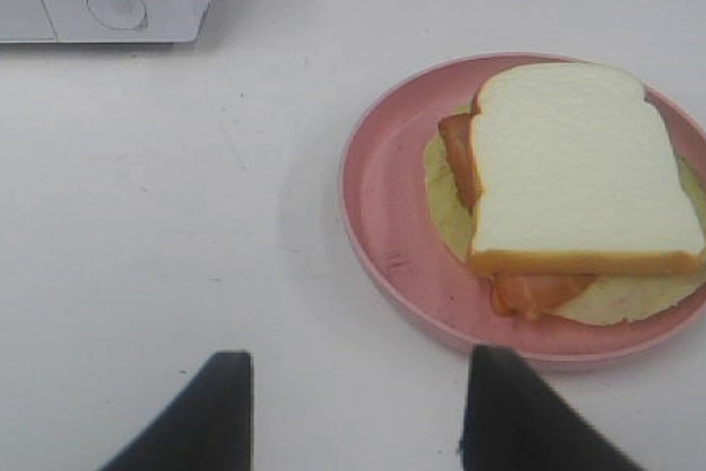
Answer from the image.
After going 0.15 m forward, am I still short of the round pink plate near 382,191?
yes

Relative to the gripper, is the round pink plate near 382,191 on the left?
no

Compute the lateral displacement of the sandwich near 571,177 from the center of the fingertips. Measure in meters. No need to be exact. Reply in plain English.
The left/right displacement of the sandwich near 571,177 relative to the tool tip is 0.11 m to the right.

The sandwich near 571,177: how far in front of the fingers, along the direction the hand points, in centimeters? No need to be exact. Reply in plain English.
The remaining forward travel before the fingers are even with the sandwich near 571,177 is 27 cm.

